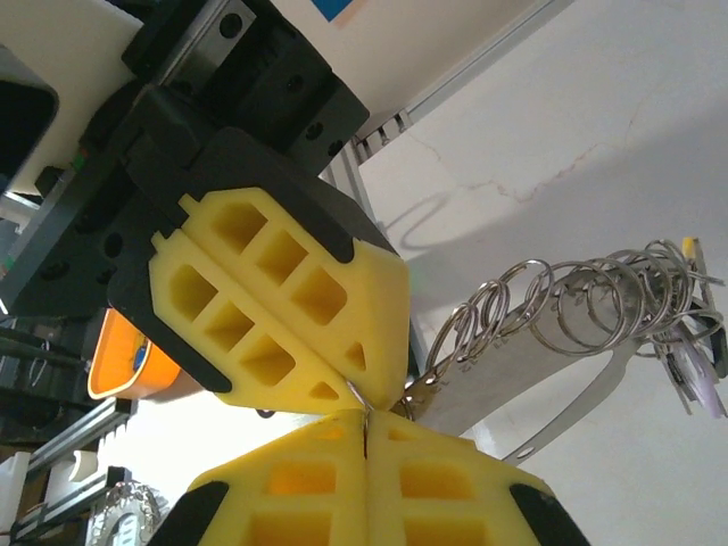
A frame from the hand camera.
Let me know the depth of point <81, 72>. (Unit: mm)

About 100 millimetres.

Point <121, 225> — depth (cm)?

About 10.5 centimetres.

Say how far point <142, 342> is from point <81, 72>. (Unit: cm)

About 73.1 centimetres.

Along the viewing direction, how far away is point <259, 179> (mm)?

About 95 millimetres.

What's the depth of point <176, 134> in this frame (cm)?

About 9.6 centimetres.

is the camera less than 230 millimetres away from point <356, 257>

Yes.

